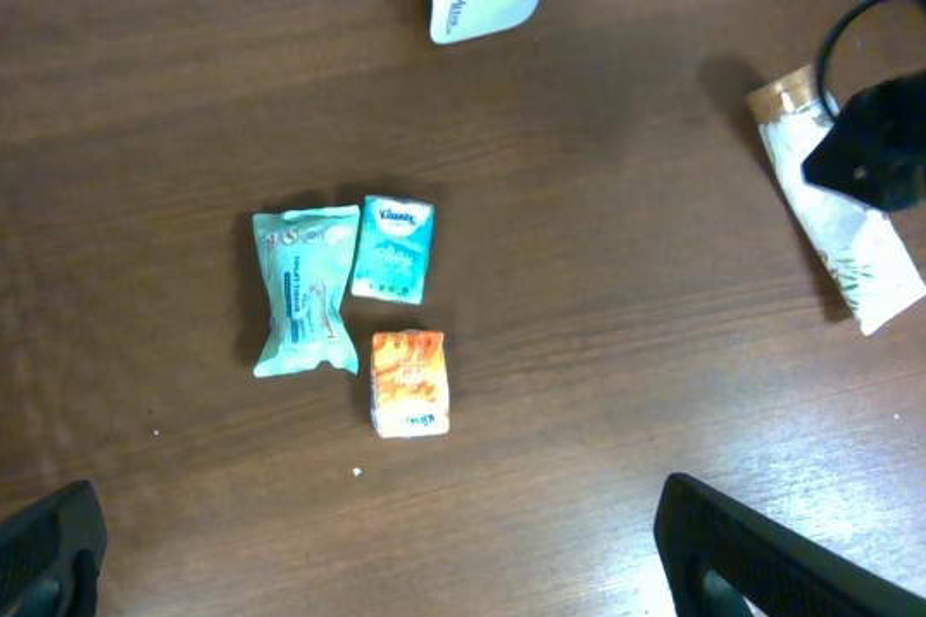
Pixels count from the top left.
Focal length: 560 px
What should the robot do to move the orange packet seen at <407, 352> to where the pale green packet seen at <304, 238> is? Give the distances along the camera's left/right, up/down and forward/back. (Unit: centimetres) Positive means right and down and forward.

[-7.3, -8.1, -1.1]

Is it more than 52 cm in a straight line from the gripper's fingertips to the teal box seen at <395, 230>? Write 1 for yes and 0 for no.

0

